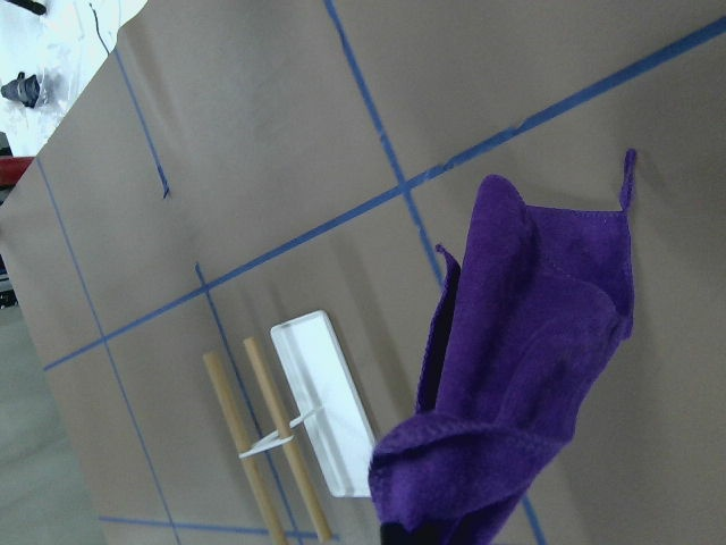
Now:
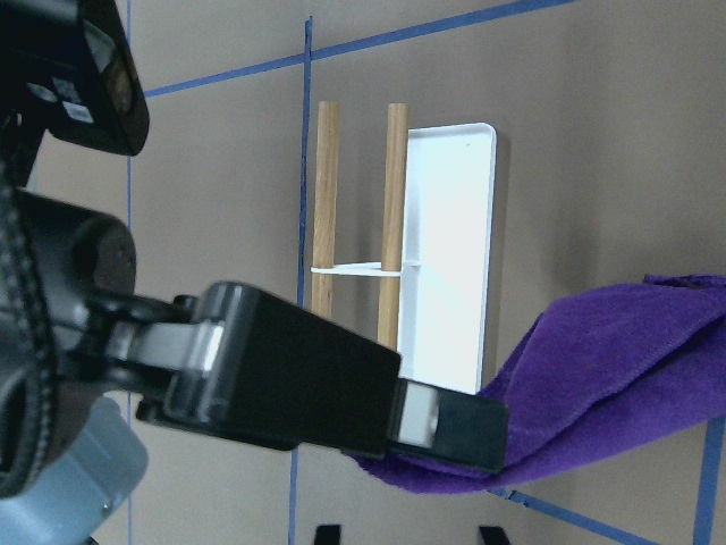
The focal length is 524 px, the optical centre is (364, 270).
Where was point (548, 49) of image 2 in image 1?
[329, 259]
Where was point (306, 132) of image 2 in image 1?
[225, 337]
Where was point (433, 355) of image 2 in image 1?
[356, 465]
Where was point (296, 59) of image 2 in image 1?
[200, 291]
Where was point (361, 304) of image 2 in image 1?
[303, 444]
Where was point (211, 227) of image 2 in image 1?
[193, 418]
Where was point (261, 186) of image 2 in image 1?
[212, 380]
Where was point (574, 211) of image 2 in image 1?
[384, 351]
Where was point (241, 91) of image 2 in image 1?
[174, 319]
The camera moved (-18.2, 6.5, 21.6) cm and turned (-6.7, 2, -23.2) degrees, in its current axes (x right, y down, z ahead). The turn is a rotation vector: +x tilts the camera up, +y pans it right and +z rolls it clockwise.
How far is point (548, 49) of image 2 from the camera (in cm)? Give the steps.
Match in image 1: (329, 259)
Lens distortion: small
With the camera's turn undone = (329, 259) rotated by (6.7, -2, 23.2) degrees = (330, 182)
Disparity in x = 330 - 548 = -218 px
Pixels from centre = 330 - 364 = -34 px
Depth = (focal length * move right - pixels from centre * move ahead) / disparity = (524 * (-18.2) - (-34) * 21.6) / (-218) = (-9536.8 - (-734.4)) / (-218) = -8802.4 / (-218) = 40.4 cm
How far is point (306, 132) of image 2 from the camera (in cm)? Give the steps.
Match in image 1: (225, 337)
Lens distortion: small
With the camera's turn undone = (225, 337) rotated by (6.7, -2, 23.2) degrees = (203, 213)
Disparity in x = 203 - 306 = -103 px
Pixels from centre = 203 - 364 = -161 px
Depth = (focal length * move right - pixels from centre * move ahead) / disparity = (524 * (-18.2) - (-161) * 21.6) / (-103) = (-9536.8 - (-3477.6)) / (-103) = -6059.2 / (-103) = 58.8 cm
